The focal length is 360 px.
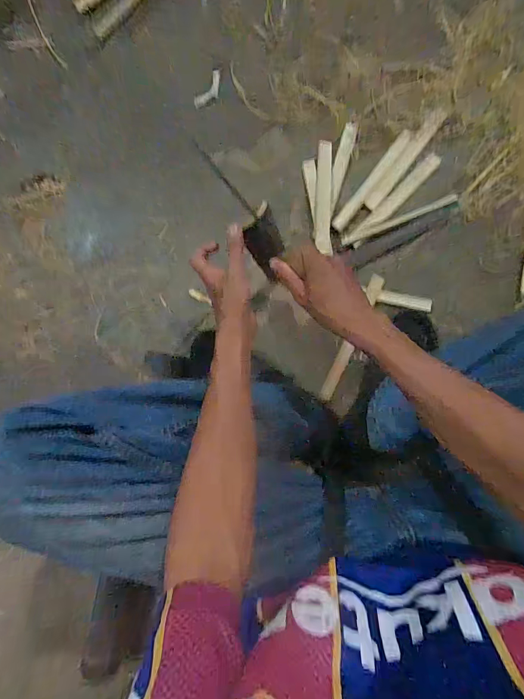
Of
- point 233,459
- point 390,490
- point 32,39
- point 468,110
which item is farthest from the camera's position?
point 32,39

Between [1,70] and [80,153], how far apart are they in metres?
0.243

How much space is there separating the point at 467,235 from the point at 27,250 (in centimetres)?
84.1

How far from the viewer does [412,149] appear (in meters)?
0.654

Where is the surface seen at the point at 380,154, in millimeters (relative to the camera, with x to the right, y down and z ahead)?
(216, -355, 659)

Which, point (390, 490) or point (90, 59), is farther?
point (90, 59)

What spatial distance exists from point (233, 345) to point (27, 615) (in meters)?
0.795

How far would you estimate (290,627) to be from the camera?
0.253 m

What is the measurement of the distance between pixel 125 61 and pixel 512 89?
71.1 cm

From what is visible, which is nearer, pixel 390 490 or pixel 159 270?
pixel 390 490

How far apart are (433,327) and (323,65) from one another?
533 mm

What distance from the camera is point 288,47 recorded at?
68.9 centimetres

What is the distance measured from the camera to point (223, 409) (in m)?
0.368

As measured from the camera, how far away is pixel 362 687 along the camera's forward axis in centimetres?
22.3

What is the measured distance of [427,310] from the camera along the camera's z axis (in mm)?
639

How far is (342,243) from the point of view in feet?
2.148

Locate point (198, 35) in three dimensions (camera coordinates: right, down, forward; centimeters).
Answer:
(-11.9, -59.1, 68.2)

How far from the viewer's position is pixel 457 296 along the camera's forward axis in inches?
25.30

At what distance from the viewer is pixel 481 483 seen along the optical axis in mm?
325

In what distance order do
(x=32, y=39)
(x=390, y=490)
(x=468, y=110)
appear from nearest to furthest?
(x=390, y=490) → (x=468, y=110) → (x=32, y=39)

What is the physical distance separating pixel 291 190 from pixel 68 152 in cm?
44.1

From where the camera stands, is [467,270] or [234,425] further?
[467,270]

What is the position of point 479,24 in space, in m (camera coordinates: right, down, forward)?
(0.393, -0.588, 0.654)
